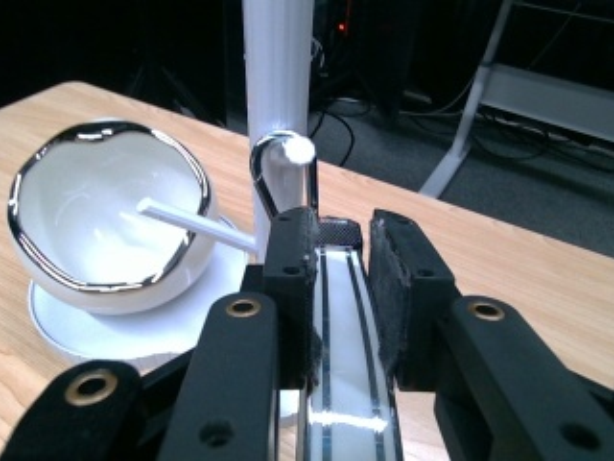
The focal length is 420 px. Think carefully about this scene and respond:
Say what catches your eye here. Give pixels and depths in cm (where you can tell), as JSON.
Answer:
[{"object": "short peg", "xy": [298, 146], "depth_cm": 13.1}, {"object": "chrome-rimmed white bowl", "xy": [106, 216], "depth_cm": 32.0}, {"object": "flat metal keyring strap", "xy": [346, 367]}]

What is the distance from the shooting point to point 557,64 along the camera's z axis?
1.52m

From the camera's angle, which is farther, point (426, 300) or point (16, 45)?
point (16, 45)

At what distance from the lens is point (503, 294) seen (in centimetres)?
34.4

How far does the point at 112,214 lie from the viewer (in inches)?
12.72

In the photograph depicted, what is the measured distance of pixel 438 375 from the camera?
0.261ft

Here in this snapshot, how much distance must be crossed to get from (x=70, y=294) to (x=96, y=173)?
0.305 ft

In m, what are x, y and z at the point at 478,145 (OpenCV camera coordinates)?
(0.713, -0.354, 1.725)

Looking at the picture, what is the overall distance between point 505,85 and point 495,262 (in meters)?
1.26

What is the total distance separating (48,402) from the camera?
5.6 cm

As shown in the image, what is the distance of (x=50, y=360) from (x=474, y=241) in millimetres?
361

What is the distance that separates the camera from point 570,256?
0.38 meters

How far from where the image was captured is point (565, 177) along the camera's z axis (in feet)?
5.19

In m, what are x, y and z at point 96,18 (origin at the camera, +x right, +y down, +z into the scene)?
(-0.608, -0.615, 1.197)

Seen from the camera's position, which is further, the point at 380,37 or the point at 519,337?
the point at 380,37

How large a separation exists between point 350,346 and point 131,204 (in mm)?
291

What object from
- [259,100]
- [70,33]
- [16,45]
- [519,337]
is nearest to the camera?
[519,337]

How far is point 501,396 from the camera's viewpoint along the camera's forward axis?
0.06 meters
